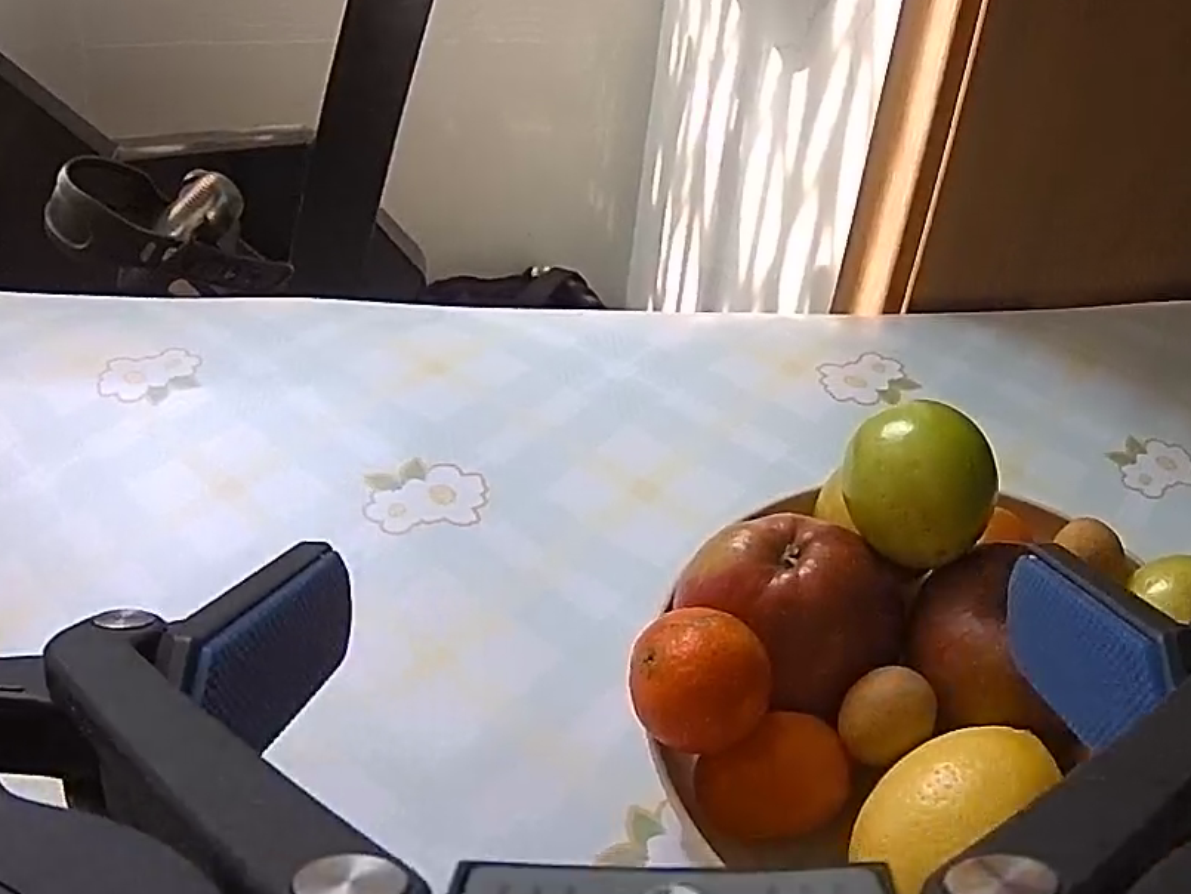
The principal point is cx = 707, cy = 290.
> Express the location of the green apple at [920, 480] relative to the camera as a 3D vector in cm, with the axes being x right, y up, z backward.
[6.9, -5.1, -30.1]
